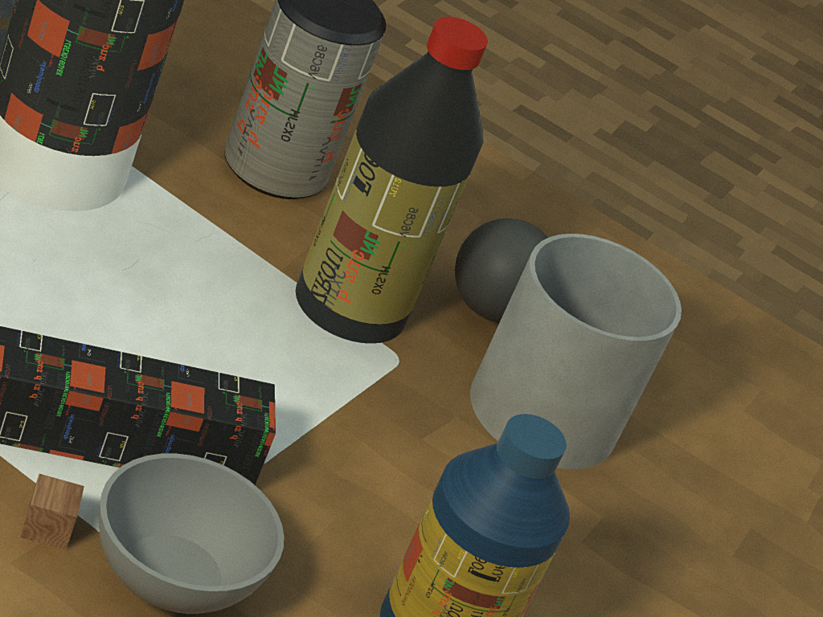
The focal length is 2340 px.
- Does the block at column 52, row 512 surpass 5cm in width? (Y/N)
= N
- Which is the more distant of the ball at column 494, row 264 and the block at column 52, row 512?
= ball
